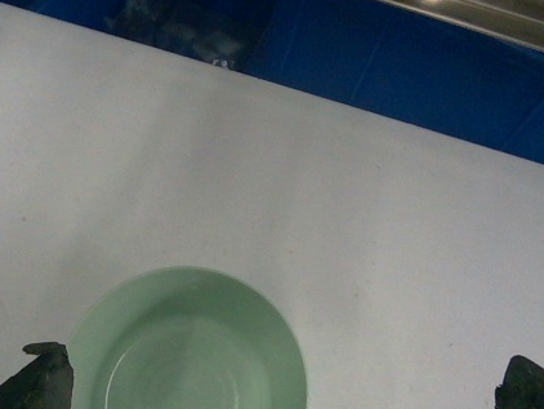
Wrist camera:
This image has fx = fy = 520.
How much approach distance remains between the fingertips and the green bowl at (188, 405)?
It's 12.2 centimetres.
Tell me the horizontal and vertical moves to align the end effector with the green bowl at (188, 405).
Shift 3.8 centimetres to the left and 14.3 centimetres down.
